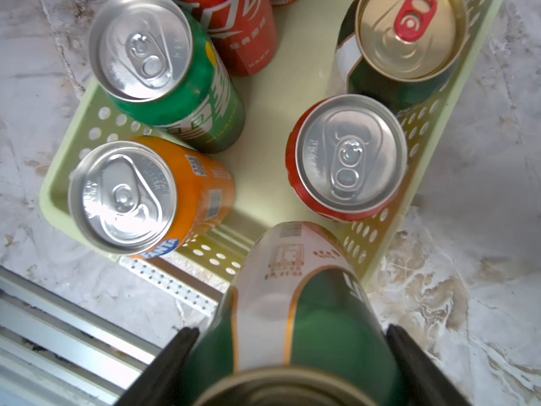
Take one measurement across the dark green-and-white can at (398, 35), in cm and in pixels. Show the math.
Actual size ≈ 6.0 cm
Endpoints: (343, 20), (461, 52)
Apparent size = √((461 − 343)² + (52 − 20)²) = 122 px
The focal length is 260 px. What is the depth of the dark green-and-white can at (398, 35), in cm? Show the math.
Depth = focal length × actual size ÷ apparent size = 260 × 6.0 ÷ 122 = 12.8 cm
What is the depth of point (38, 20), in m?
0.260
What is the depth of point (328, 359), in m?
0.065
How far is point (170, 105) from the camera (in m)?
0.140
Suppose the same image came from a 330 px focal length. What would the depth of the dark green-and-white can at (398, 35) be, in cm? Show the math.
Depth = focal length × actual size ÷ apparent size = 330 × 6.0 ÷ 122 = 16.2 cm
